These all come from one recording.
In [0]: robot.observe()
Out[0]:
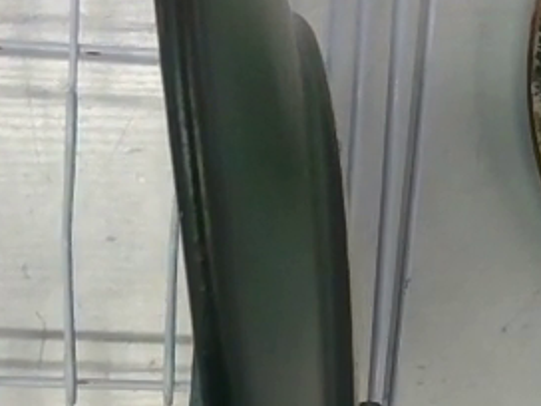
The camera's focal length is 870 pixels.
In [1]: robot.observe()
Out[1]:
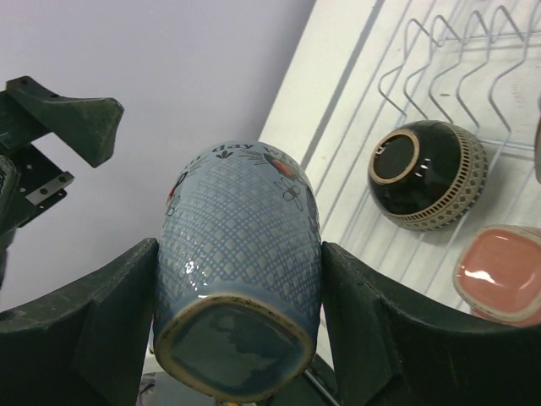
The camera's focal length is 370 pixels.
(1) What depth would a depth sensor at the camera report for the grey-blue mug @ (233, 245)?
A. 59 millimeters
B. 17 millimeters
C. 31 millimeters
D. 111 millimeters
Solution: D
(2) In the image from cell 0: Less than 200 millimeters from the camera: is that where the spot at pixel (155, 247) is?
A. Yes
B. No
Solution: B
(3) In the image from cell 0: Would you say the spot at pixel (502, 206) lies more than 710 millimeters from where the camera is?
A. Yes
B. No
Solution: B
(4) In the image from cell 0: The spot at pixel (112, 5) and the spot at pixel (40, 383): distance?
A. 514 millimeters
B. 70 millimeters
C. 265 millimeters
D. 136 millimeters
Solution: D
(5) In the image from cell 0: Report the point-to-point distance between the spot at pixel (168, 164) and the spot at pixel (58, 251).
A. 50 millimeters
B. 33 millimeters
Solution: A
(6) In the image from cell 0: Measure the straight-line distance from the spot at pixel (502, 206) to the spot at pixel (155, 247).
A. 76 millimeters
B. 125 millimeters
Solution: B
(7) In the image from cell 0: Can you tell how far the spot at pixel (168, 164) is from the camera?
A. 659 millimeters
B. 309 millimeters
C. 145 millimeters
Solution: B
